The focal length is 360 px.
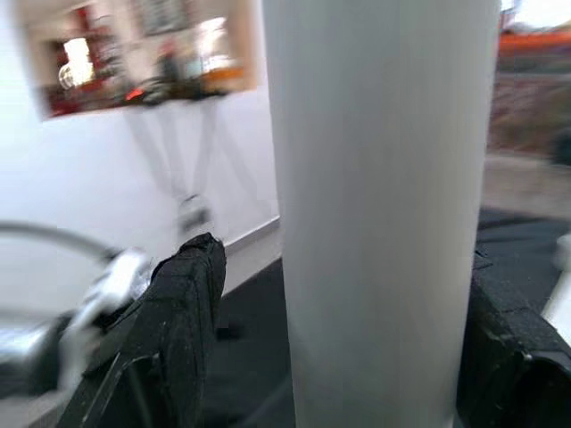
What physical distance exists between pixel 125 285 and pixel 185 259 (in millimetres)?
180

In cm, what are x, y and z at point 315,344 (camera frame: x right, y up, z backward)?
(0.5, -2.6, -6.9)

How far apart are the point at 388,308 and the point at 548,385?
2.8 centimetres

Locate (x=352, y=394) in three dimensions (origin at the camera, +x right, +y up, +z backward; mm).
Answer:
(12, -34, -67)

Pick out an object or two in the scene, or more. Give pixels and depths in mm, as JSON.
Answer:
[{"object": "leg", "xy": [380, 204], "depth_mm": 54}]

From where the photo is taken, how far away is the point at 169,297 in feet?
0.229

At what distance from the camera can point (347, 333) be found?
0.205 feet

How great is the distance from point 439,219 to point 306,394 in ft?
0.159

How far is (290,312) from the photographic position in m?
0.075

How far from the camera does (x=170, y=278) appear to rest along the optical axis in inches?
3.00

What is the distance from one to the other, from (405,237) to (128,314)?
0.053 m

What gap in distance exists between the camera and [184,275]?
78 mm

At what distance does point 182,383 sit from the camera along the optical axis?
0.065 metres

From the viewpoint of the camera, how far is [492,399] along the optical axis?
0.063 metres

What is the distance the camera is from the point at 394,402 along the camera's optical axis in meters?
0.066
